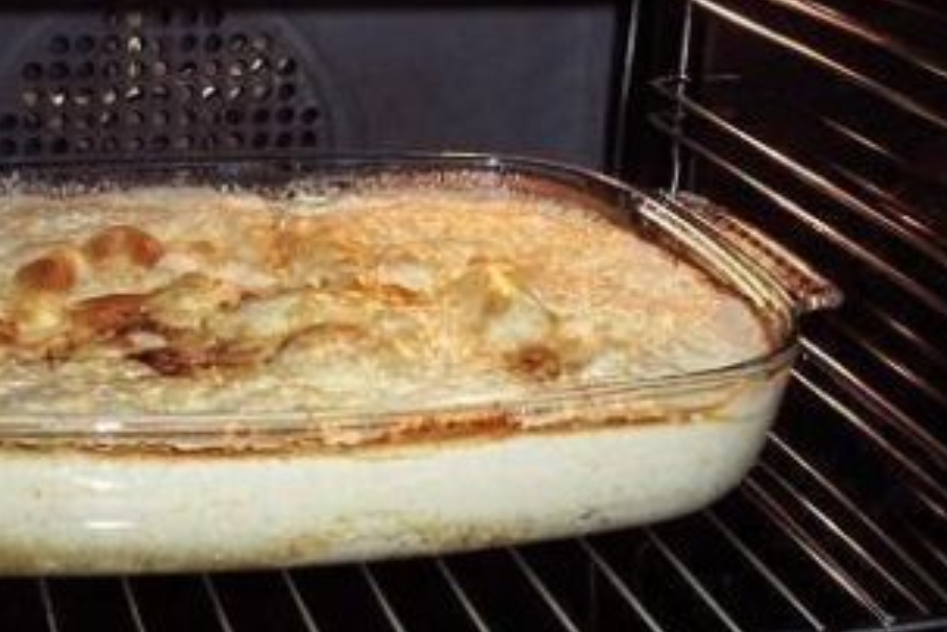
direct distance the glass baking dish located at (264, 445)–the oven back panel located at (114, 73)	242 mm
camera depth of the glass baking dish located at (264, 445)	947 mm
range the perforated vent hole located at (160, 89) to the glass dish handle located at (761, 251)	245 mm
